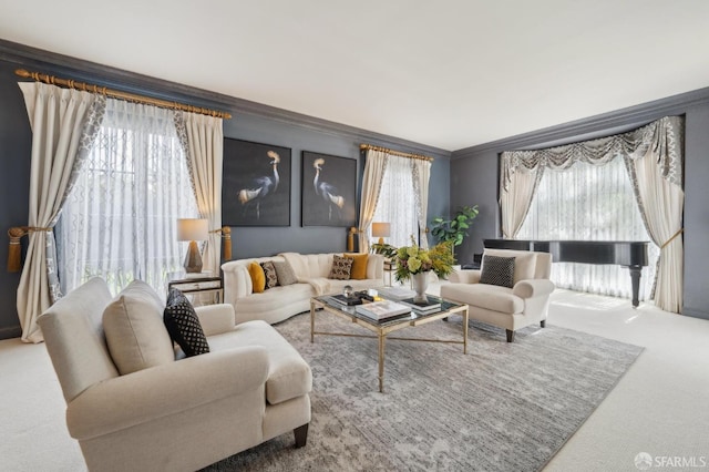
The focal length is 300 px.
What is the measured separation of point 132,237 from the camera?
3592mm

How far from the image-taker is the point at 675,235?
4.29m

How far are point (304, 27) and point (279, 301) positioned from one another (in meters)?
2.89

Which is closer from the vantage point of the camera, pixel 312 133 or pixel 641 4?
pixel 641 4

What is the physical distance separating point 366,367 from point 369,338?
625 millimetres

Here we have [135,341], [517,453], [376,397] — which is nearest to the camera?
[135,341]

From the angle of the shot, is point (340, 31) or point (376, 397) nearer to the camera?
point (376, 397)

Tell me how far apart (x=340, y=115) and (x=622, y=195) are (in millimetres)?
4965

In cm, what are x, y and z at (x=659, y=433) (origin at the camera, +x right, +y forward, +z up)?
(185, 180, -120)

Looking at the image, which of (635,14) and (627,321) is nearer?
(635,14)

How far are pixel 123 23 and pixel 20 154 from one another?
1853mm

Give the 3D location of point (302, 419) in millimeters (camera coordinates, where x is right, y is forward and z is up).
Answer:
(-282, 1626, -1004)

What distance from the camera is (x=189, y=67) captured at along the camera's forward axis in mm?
3379

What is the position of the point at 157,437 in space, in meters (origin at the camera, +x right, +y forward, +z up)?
(-0.84, 1.27, -0.86)

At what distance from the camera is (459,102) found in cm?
432

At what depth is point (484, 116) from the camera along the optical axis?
4.89 meters

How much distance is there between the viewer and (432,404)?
6.80 ft

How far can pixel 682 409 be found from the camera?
80.0 inches

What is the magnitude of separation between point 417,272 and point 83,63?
4.23m

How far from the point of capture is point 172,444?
1298 mm

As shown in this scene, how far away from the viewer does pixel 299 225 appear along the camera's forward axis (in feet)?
16.4

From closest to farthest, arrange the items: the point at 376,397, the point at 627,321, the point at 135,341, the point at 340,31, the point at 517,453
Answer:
the point at 135,341 < the point at 517,453 < the point at 376,397 < the point at 340,31 < the point at 627,321

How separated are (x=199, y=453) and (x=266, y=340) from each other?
0.72 metres
